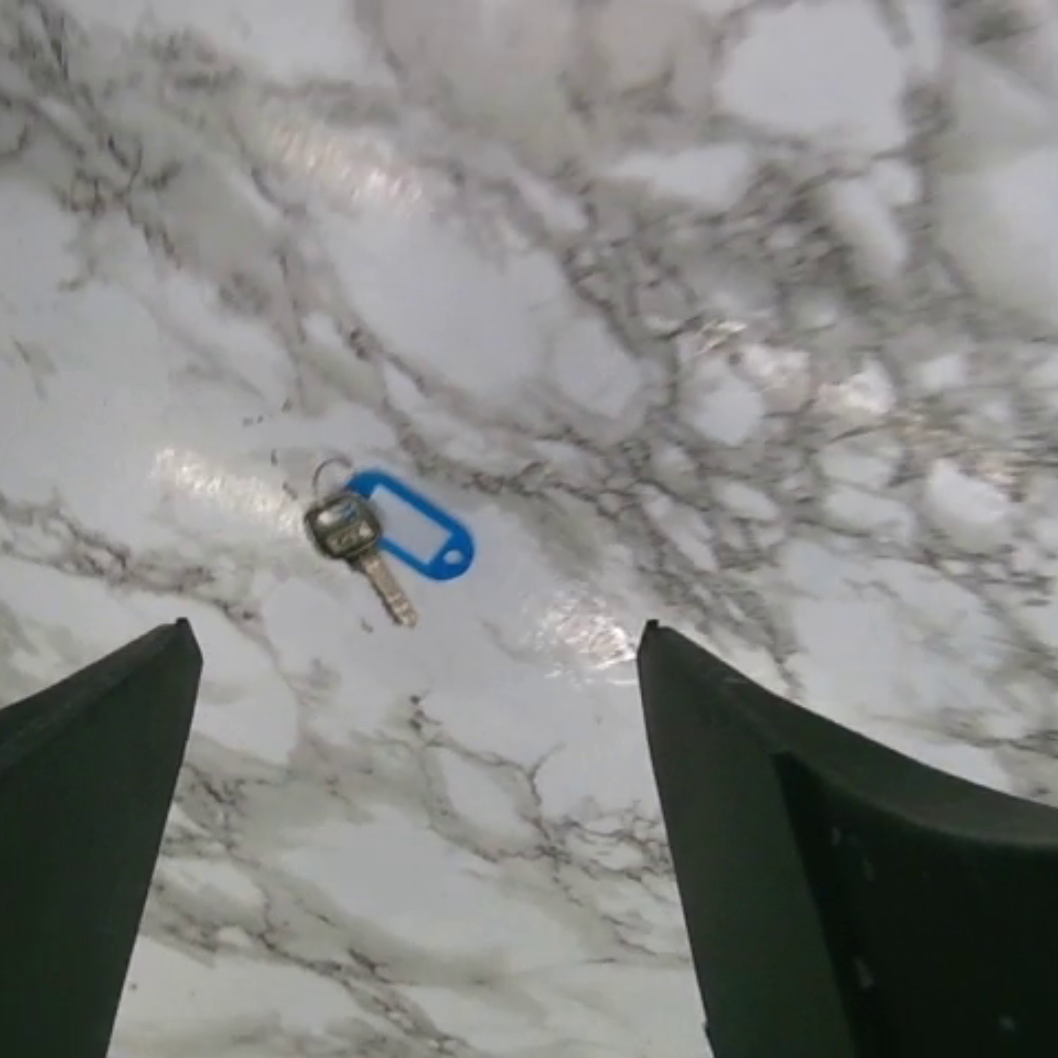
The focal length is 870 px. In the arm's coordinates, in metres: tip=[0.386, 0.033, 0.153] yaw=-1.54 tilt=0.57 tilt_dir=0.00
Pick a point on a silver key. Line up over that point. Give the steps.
Silver key: at (342, 523)
Spot straight below the gripper: (424, 469)
Error right in the image: about -0.028 m
Error up in the image: about -0.018 m
Image right, in the arm's axes = (cos(yaw), sin(yaw)) = (cos(-1.54), sin(-1.54)) = (0.031, -1.000)
Image up, in the arm's axes = (-sin(yaw), cos(yaw)) = (1.000, 0.031)
Move = error right * image right + error up * image up = -0.028 * (0.031, -1.000) + (-0.018) * (1.000, 0.031) = (-0.019, 0.027) m
Target = tip + move = (0.386, 0.033) + (-0.019, 0.027) = (0.367, 0.060) m
Distance to move = sqrt((-0.019)^2 + 0.027^2) = 0.033 m
Lined up before moving (within 0.02 m)? 0.033 >= 0.02, so no
